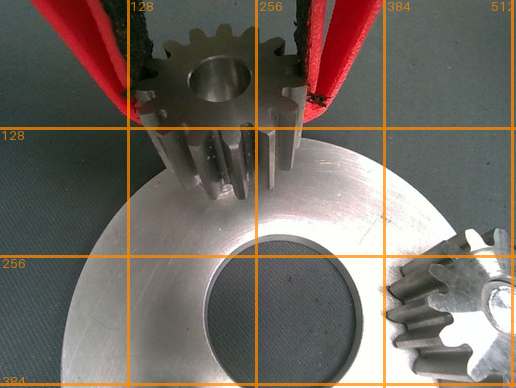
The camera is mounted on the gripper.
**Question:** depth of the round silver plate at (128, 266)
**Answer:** Looks like 0.107 meters.

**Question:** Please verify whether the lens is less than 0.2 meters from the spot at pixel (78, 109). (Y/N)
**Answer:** Y

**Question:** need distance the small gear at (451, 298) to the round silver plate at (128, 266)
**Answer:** 0.097 meters

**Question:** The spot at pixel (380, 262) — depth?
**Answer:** Roughly 0.106 meters.

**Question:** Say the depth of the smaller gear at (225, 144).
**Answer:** It's roughly 0.070 meters from the lens.

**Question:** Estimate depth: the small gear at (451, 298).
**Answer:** About 0.076 meters from the camera.

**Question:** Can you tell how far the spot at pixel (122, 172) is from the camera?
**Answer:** 0.131 meters, roughly.

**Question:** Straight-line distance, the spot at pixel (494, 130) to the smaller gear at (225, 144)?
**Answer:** It comes to 0.140 meters.

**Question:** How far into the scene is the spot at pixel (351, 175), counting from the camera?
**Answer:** Around 0.121 meters.

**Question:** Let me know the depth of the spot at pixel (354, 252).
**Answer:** That's 0.108 meters.

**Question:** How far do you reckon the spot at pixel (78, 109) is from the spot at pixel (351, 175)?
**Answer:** Around 0.129 meters.

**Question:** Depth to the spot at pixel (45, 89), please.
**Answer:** Maybe 0.153 meters.

